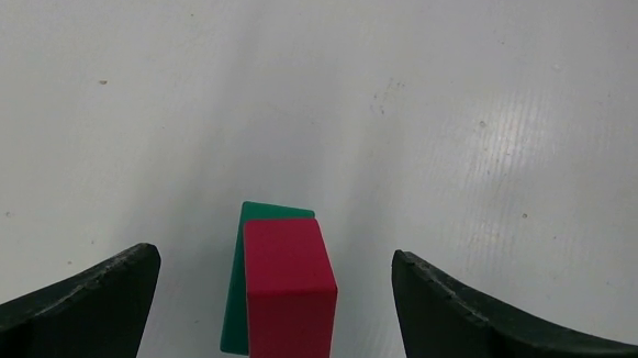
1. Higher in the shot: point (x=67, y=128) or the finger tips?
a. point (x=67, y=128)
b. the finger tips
a. point (x=67, y=128)
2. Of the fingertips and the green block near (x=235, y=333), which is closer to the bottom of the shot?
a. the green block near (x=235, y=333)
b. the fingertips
a. the green block near (x=235, y=333)
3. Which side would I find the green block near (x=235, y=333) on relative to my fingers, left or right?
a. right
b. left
b. left
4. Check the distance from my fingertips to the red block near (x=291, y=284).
0.5 inches
